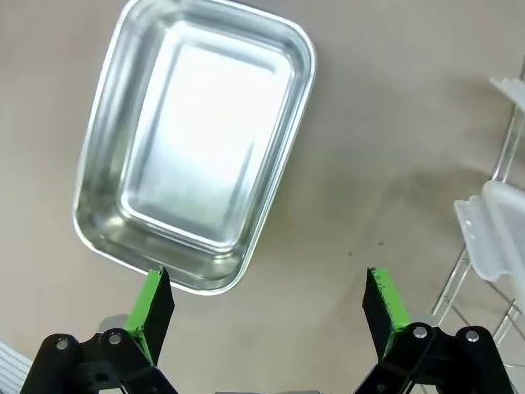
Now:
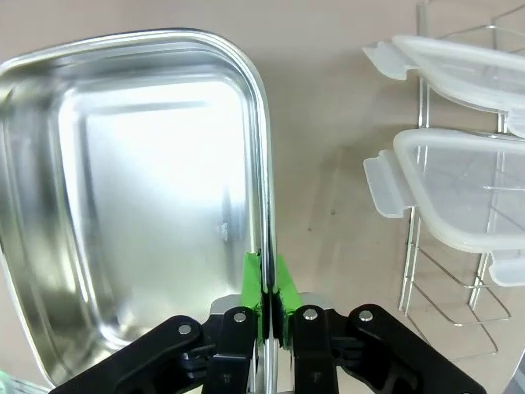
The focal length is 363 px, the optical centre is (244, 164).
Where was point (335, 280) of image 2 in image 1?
[355, 315]
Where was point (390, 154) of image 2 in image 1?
[481, 203]
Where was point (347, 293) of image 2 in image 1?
[361, 331]
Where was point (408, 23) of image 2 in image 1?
[516, 69]
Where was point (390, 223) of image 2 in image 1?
[432, 271]
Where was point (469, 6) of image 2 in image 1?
out of view
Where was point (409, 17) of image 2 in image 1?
[519, 63]
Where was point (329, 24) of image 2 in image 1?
[443, 39]
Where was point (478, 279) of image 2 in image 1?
hidden
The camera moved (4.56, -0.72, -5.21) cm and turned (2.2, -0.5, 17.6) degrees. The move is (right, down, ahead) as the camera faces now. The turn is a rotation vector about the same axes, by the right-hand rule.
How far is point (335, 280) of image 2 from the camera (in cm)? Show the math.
Match in image 1: (355, 315)
Lens distortion: too large to triangulate
Estimated depth: about 32.8 cm
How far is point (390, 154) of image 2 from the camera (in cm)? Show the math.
Match in image 1: (481, 203)
Lens distortion: too large to triangulate
Estimated depth: about 24.0 cm
